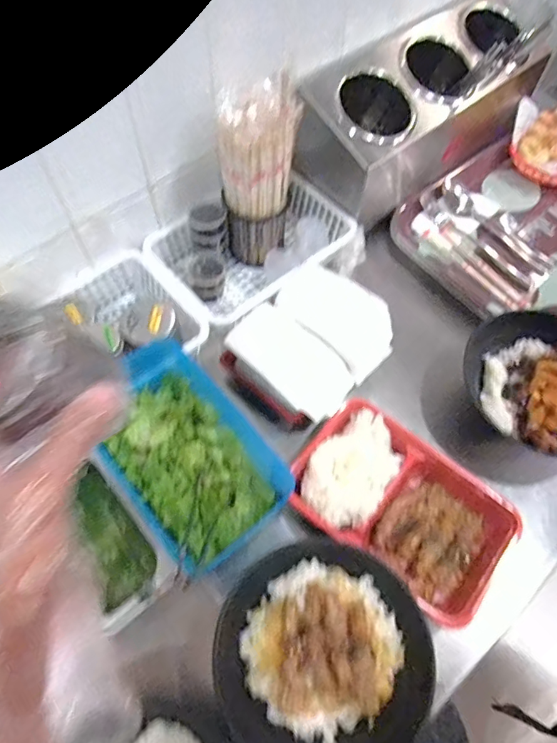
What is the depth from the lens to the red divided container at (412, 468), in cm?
51.6
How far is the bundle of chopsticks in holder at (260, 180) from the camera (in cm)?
59.4
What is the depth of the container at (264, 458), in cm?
50.5
